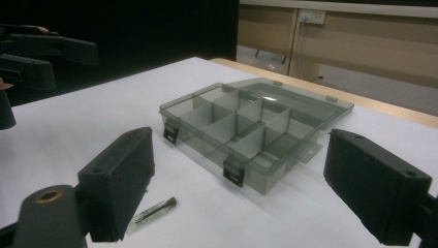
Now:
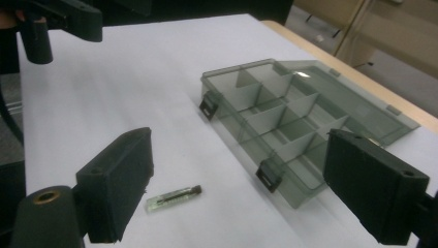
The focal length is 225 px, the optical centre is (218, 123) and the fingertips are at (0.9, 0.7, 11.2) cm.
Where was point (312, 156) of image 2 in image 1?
[272, 150]
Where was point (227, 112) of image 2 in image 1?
[188, 132]
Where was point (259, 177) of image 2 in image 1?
[227, 177]
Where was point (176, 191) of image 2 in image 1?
[152, 207]
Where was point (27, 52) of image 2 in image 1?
out of view
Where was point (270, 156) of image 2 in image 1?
[229, 154]
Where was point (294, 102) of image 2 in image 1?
[243, 109]
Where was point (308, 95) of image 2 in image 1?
[253, 102]
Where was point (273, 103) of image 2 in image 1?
[226, 116]
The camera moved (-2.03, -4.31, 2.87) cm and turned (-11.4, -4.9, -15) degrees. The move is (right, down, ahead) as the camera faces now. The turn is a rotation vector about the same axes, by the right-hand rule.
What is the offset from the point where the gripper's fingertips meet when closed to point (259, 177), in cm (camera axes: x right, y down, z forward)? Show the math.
Same point in image 1: (227, 177)
Lens distortion: small
With the camera's turn undone = (227, 177) rotated by (11.4, 4.9, 15) degrees = (237, 135)
Disparity in y = 135 - 177 = -42 px
Pixels from centre = 135 - 123 = 12 px
Depth = (focal length * move down - pixels from centre * move ahead) / disparity = (225 * (-4.31) - 12 * 2.87) / (-42) = (-969.75 - 34.44) / (-42) = -1004.19 / (-42) = 23.9 cm
Right of the camera = (x - centre x) * depth / focal length = (259 - 218) * 23.9 / 225 = 4.4 cm
Down from the camera = (y - centre y) * depth / focal length = (177 - 123) * 23.9 / 225 = 5.7 cm
From the fingertips = (right, down, depth) - fingertips = (4.4, 5.7, 23.9) - (0.9, 0.7, 11.2) = (3.5, 5.0, 12.7) cm
Would the fingertips close on that exact spot? no
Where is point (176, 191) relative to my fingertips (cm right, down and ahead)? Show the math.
Same point in image 1: (152, 207)
Lens distortion: small
With the camera's turn undone = (152, 207) rotated by (11.4, 4.9, 15) degrees = (162, 142)
Disparity in y = 142 - 191 = -49 px
Pixels from centre = 142 - 123 = 19 px
Depth = (focal length * move down - pixels from centre * move ahead) / disparity = (225 * (-4.31) - 19 * 2.87) / (-49) = (-969.75 - 54.53) / (-49) = -1024.28 / (-49) = 20.9 cm
Right of the camera = (x - centre x) * depth / focal length = (176 - 218) * 20.9 / 225 = -3.9 cm
Down from the camera = (y - centre y) * depth / focal length = (191 - 123) * 20.9 / 225 = 6.3 cm
From the fingertips = (right, down, depth) - fingertips = (-3.9, 6.3, 20.9) - (0.9, 0.7, 11.2) = (-4.8, 5.6, 9.7) cm
Would the fingertips close on that exact spot? no
